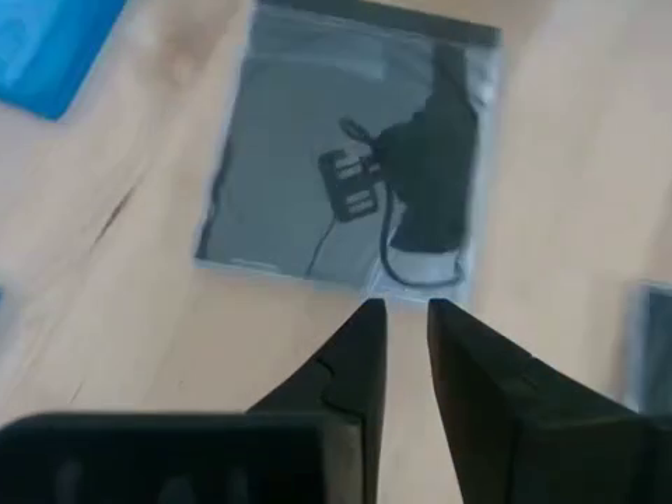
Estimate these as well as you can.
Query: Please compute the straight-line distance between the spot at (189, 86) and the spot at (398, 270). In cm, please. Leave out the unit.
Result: 12.6
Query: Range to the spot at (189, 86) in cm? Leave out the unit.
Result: 20.8
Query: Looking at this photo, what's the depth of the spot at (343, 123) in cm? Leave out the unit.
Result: 20.7
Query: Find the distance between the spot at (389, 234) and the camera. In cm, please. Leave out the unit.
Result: 20.0
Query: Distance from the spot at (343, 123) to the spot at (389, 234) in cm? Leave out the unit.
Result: 5.5
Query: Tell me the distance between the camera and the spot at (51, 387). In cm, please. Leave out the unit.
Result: 18.8
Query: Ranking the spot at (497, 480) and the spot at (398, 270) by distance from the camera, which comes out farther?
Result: spot at (398, 270)
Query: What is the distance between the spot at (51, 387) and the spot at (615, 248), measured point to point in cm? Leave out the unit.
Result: 25.1
